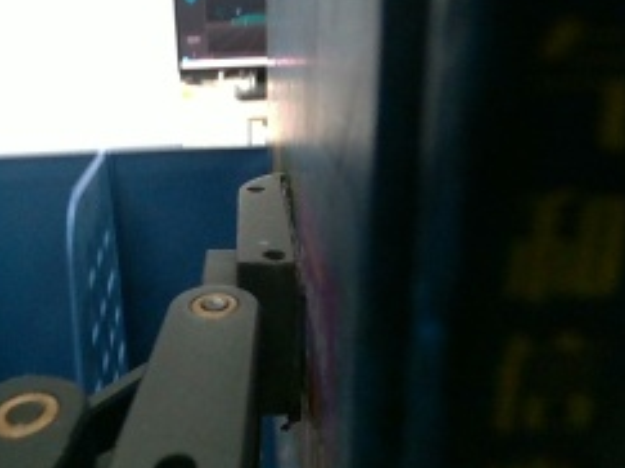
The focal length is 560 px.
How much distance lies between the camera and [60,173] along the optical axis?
0.236 metres

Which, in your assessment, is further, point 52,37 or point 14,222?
point 52,37

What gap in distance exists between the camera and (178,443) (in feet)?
0.190

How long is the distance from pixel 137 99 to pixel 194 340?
1.552m

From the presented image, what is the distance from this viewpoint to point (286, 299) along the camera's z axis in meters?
0.099

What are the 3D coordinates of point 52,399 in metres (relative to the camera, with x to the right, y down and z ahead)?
(-0.031, 0.020, 0.064)

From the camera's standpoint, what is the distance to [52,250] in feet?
0.808

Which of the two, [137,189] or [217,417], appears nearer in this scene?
[217,417]

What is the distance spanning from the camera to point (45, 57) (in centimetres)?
136.6

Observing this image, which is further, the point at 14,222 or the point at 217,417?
the point at 14,222

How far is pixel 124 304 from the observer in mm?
260

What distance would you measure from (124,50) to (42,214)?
1360 millimetres

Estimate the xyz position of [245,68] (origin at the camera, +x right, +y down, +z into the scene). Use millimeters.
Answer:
(-201, -492, 1645)

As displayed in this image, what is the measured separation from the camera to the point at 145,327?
0.266 m

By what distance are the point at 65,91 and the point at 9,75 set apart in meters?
0.137

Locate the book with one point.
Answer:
(474, 232)

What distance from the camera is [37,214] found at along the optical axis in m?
0.240

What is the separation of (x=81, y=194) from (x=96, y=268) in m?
0.032
